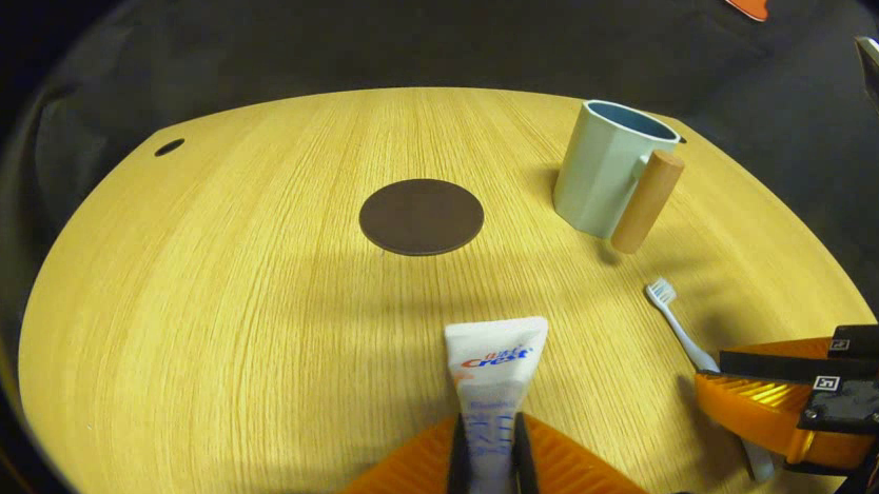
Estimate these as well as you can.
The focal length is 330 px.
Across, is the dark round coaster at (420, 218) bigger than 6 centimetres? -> yes
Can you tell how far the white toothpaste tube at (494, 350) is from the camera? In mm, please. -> 167 millimetres
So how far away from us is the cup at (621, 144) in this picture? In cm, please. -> 20.6 centimetres
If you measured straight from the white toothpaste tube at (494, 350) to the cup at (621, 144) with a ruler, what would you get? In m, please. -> 0.178 metres
